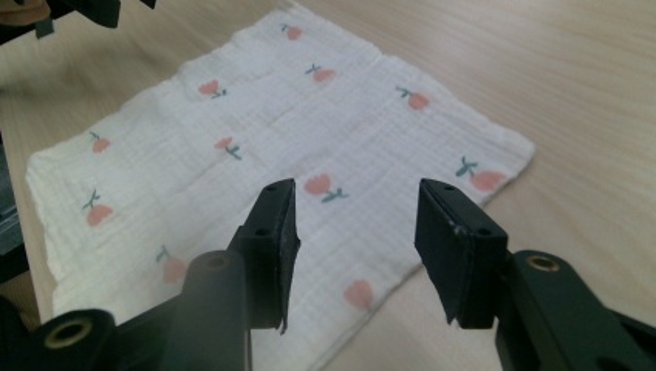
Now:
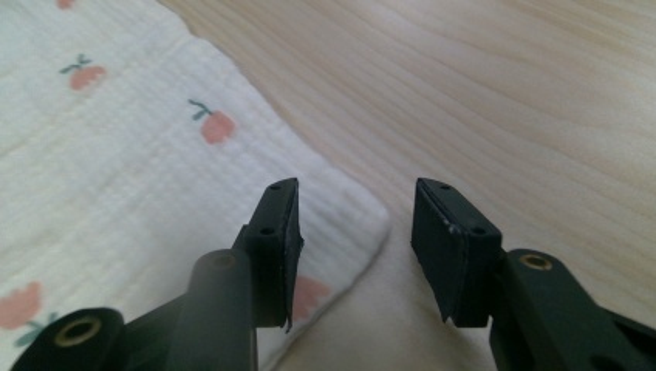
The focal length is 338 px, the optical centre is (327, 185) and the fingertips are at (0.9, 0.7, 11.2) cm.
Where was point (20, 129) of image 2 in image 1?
[289, 101]
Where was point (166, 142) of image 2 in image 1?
[386, 108]
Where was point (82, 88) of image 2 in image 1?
[322, 81]
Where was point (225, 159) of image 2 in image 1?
[425, 118]
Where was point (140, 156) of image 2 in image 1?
[370, 116]
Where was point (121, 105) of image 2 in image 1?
[349, 90]
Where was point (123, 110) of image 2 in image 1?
[350, 93]
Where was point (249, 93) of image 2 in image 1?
[435, 84]
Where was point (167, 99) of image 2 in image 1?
[381, 87]
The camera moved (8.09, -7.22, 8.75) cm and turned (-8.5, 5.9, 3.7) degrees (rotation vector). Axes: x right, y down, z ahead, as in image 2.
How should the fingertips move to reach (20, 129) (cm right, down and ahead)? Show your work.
Same point in image 1: (289, 101)
Lens distortion: small
With the camera's turn undone = (289, 101) rotated by (8.5, -5.9, -3.7) degrees = (243, 47)
Parallax in x = 243 − 20 = 223 px
Pixels from centre = 243 − 327 = -84 px
Depth = (focal length × move right − pixels from centre × move ahead) / parallax = (338 × 8.09 − (-84) × 8.75) / 223 = (2734.42 − (-735)) / 223 = 3469.42 / 223 = 15.6 cm
Right of the camera = (x − centre x) × depth / focal length = (20 − 327) × 15.6 / 338 = -14.2 cm
Down from the camera = (y − centre y) × depth / focal length = (129 − 185) × 15.6 / 338 = -2.6 cm
From the fingertips = (right, down, depth) − fingertips = (-14.2, -2.6, 15.6) − (0.9, 0.7, 11.2) = (-15.1, -3.3, 4.4) cm
Between the fingers? no
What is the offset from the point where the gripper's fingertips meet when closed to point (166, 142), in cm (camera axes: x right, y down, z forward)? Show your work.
Same point in image 1: (386, 108)
Lens distortion: small
With the camera's turn undone = (386, 108) rotated by (8.5, -5.9, -3.7) degrees = (346, 52)
Parallax in x = 346 − 166 = 180 px
Pixels from centre = 346 − 327 = 19 px
Depth = (focal length × move right − pixels from centre × move ahead) / parallax = (338 × 8.09 − 19 × 8.75) / 180 = (2734.42 − 166.25) / 180 = 2568.17 / 180 = 14.3 cm
Right of the camera = (x − centre x) × depth / focal length = (166 − 327) × 14.3 / 338 = -6.8 cm
Down from the camera = (y − centre y) × depth / focal length = (142 − 185) × 14.3 / 338 = -1.8 cm
From the fingertips = (right, down, depth) − fingertips = (-6.8, -1.8, 14.3) − (0.9, 0.7, 11.2) = (-7.7, -2.5, 3.1) cm
Between the fingers? no
